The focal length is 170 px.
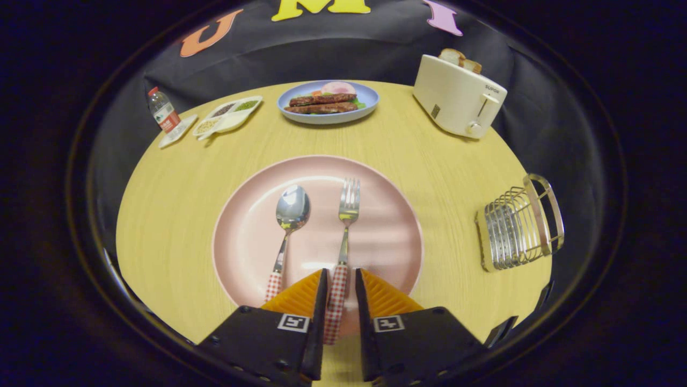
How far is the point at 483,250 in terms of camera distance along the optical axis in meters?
0.154

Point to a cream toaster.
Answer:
(455,100)

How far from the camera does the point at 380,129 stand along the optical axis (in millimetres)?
276

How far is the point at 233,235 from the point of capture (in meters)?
0.147

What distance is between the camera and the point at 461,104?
207mm

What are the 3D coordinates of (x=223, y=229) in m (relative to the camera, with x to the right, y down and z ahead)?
(-0.128, 0.038, 0.140)

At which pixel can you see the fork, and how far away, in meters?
(349, 207), 0.182 meters

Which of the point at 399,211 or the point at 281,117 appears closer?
the point at 399,211

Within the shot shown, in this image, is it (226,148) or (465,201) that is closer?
(465,201)

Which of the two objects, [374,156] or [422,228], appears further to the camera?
[374,156]

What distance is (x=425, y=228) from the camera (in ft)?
0.577

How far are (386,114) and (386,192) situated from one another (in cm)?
23.2

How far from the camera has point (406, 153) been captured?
242mm

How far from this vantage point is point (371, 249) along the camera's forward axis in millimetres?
158

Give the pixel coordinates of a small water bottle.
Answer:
(163, 112)

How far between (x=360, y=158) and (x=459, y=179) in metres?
0.154

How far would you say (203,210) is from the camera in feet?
0.564

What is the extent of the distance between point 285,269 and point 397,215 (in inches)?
4.99

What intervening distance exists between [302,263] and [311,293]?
52mm

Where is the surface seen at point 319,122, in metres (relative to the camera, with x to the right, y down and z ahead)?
(-0.046, -0.136, 0.252)

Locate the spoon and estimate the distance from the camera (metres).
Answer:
(292, 212), 0.168 metres

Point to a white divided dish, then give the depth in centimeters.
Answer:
(233, 115), 26.9 centimeters

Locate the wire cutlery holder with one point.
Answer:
[517, 223]
